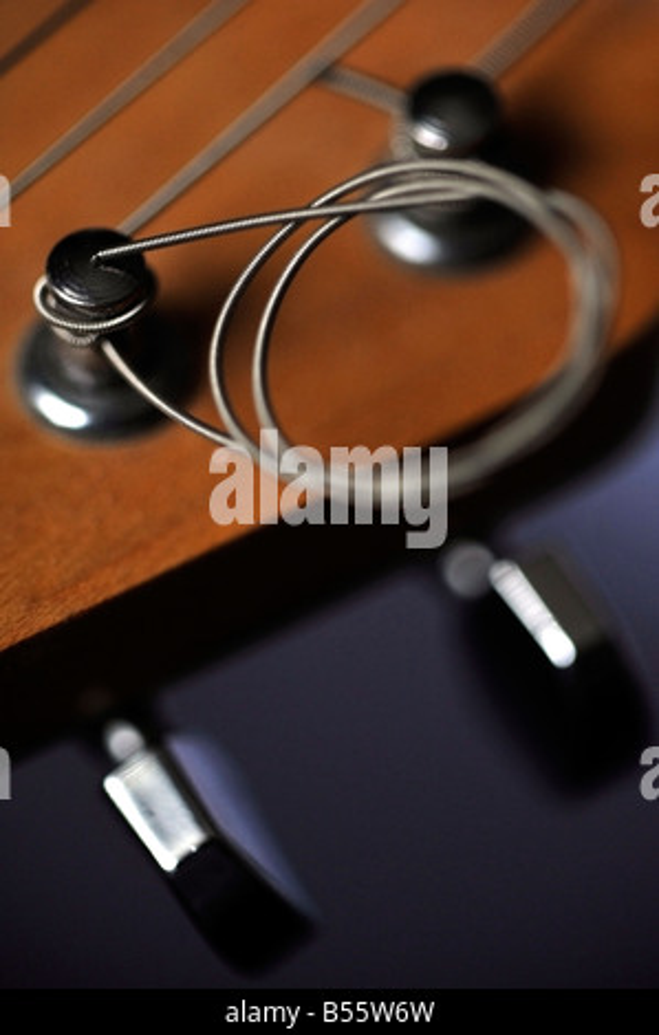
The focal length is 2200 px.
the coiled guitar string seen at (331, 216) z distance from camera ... 20 cm
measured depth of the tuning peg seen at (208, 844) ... 22 cm
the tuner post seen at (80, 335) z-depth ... 22 cm
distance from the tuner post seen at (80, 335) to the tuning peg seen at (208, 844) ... 5 cm
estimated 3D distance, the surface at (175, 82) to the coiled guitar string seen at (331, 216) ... 6 cm
